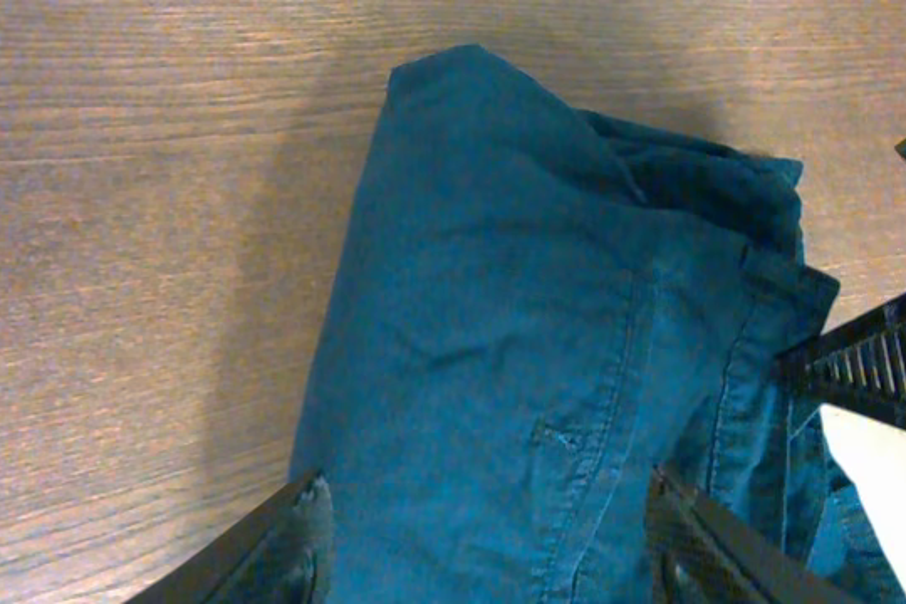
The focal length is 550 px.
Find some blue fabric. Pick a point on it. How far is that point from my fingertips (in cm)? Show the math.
Where the fingertips would meet: at (488, 496), depth ≈ 9.5 cm
Blue fabric: at (576, 294), depth ≈ 24.5 cm
Ahead = object depth - fingertip depth = 24.5 - 9.5 = 15.0 cm
Right of the fingertips ≈ 3.8 cm
Down from the fingertips ≈ -3.8 cm
Distance = sqrt(ahead^2 + right^2 + down^2) = sqrt(15.0^2 + 3.8^2 + (-3.8)^2) = 15.9 cm
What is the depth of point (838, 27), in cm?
33.4
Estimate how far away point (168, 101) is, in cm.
23.5
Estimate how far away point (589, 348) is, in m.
0.24
